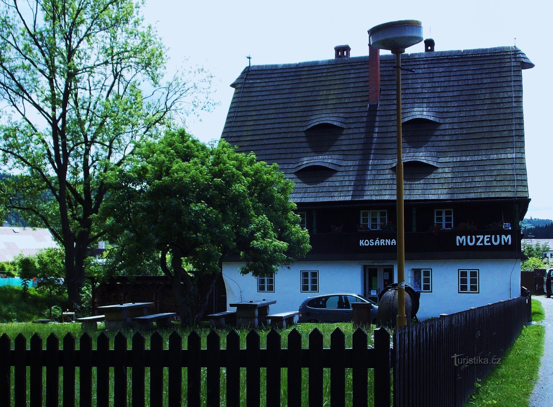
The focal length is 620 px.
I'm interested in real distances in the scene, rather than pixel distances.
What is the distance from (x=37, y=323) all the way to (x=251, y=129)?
16.2m

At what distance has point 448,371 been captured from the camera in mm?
8172

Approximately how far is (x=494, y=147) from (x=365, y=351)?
2715cm

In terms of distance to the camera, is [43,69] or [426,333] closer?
[426,333]

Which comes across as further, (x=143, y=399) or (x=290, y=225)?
(x=290, y=225)

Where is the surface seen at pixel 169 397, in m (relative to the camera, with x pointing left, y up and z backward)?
(0.97, -1.76, -5.66)

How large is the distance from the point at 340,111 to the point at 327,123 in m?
1.31

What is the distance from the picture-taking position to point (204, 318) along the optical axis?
95.7 ft

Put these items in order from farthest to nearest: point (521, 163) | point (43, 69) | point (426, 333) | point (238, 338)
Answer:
1. point (43, 69)
2. point (521, 163)
3. point (426, 333)
4. point (238, 338)

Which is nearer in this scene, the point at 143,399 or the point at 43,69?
the point at 143,399

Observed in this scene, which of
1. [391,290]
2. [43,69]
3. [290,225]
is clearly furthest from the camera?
[43,69]

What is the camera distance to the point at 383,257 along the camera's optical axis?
1156 inches

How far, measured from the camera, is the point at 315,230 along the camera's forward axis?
31.0 metres

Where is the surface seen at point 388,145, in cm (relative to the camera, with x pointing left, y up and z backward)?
(-576, 301, -3222)

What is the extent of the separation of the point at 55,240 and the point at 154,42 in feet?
46.2

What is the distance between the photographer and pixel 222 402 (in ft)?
26.7

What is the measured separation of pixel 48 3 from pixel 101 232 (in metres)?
12.9

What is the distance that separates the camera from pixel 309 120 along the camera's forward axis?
114ft

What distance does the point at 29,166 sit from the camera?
36.0m

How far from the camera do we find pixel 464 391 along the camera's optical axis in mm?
9133

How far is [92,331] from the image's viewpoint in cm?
1897

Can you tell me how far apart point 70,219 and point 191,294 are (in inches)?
758

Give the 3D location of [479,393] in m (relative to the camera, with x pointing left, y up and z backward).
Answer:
(-3.22, -3.00, -9.88)
